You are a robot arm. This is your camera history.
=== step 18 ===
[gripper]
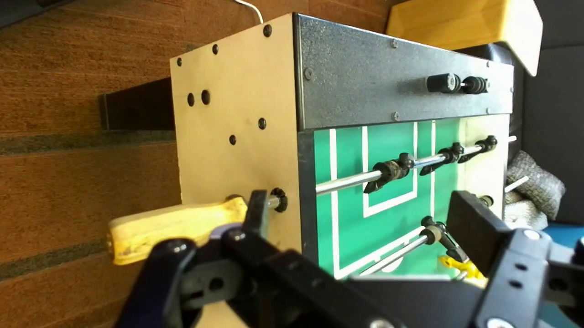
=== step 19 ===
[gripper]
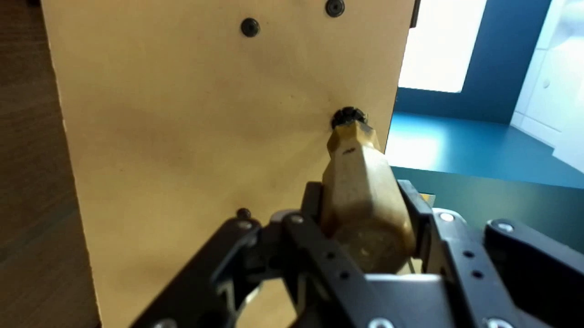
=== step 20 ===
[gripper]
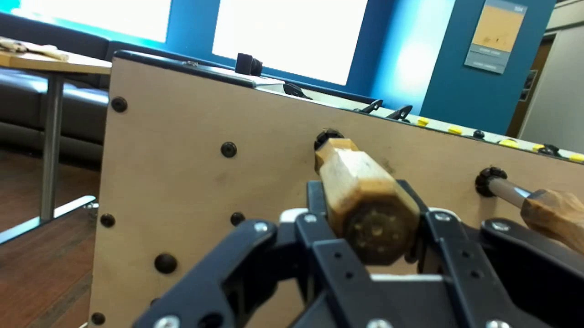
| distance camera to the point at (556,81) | 325.1 centimetres |
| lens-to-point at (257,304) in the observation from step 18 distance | 10.0 centimetres |
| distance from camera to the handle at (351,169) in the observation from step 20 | 14.2 centimetres |
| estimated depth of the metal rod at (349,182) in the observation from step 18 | 47.2 centimetres |
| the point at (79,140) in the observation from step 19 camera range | 32.7 centimetres |
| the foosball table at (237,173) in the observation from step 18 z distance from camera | 44.7 centimetres |
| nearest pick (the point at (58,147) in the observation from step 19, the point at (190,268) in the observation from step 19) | The point at (190,268) in the observation from step 19 |
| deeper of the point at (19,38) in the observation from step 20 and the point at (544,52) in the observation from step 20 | The point at (544,52) in the observation from step 20 |
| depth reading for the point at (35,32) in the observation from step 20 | 264.4 centimetres |
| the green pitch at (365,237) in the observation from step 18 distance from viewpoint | 66.4 centimetres |
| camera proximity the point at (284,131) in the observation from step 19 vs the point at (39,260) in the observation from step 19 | The point at (284,131) in the observation from step 19 |
